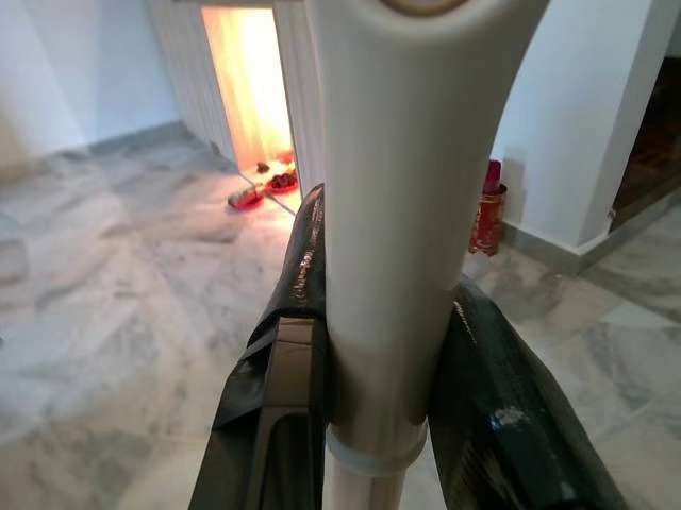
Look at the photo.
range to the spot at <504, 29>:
5.9 cm
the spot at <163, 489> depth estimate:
85.7 cm
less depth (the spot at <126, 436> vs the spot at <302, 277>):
the spot at <302, 277>
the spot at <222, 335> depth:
117.9 cm
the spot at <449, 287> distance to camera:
6.4 cm
